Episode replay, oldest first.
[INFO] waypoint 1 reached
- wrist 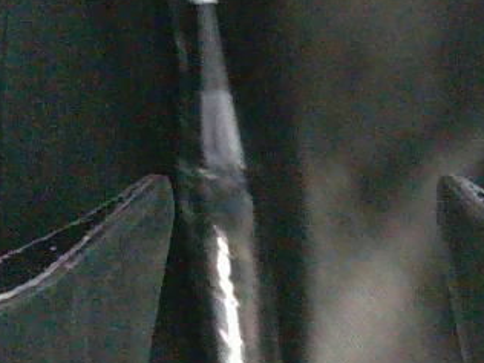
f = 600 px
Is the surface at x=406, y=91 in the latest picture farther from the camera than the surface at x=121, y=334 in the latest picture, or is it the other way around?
The surface at x=406, y=91 in the latest picture
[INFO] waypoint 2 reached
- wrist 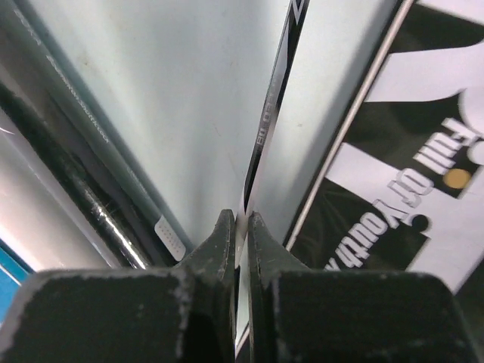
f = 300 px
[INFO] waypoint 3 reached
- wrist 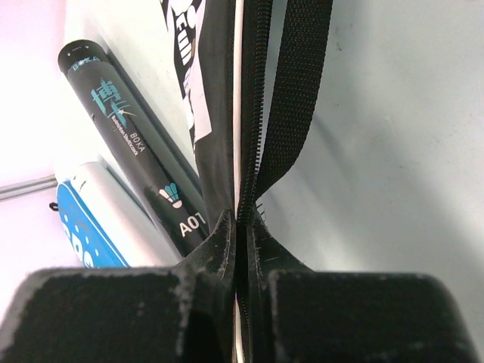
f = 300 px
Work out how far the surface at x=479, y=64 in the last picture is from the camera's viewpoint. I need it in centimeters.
15.8 centimeters
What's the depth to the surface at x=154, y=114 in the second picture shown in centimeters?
25.8 centimeters
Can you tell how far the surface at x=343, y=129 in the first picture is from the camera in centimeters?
18.9 centimeters
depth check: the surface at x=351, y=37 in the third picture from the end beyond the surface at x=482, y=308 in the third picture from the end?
Yep
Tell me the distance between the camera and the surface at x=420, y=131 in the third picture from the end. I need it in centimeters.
18.3 centimeters
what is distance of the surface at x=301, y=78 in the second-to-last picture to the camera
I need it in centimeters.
21.8 centimeters
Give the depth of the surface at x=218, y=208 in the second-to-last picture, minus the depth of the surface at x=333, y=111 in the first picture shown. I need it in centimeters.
9.8 centimeters
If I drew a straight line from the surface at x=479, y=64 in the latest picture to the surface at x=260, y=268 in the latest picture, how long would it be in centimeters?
17.3 centimeters
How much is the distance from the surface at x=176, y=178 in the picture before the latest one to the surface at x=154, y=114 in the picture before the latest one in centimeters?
6.3 centimeters
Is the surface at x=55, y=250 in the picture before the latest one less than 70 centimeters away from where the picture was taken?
Yep
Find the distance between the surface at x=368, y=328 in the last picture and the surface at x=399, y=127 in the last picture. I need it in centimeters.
19.5 centimeters
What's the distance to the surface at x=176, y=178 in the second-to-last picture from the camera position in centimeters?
28.2 centimeters
